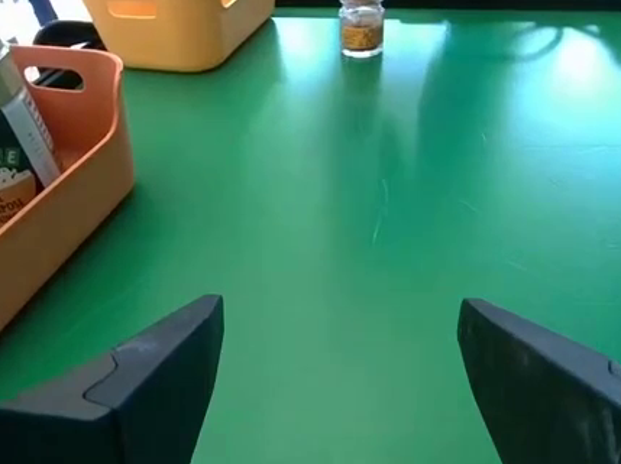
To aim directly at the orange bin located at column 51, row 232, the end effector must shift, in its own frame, down.
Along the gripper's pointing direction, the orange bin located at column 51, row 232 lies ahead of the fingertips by 0.124 m.
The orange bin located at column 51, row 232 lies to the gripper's left.
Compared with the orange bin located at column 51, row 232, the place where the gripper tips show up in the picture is lower.
